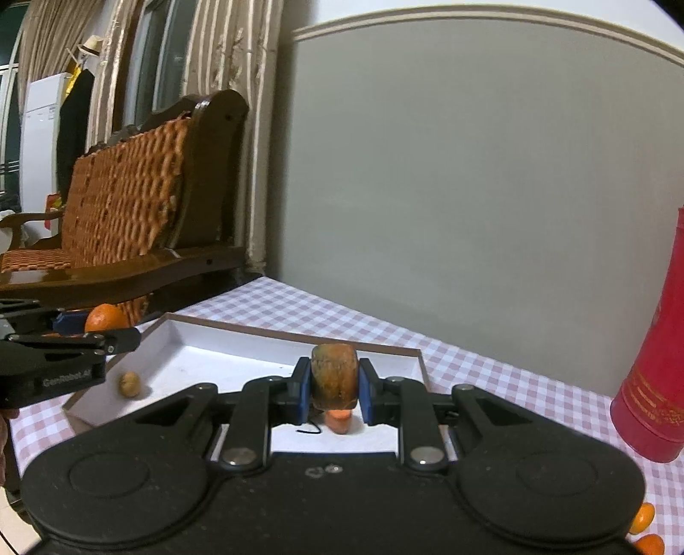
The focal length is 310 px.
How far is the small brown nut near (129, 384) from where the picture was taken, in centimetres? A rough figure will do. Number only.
28
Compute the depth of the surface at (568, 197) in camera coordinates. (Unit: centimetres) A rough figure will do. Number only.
34
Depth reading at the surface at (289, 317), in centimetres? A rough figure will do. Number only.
51
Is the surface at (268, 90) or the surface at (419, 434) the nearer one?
surface at (419, 434)
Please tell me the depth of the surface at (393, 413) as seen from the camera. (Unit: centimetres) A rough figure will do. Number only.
9
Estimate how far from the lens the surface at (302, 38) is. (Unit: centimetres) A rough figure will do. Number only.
52
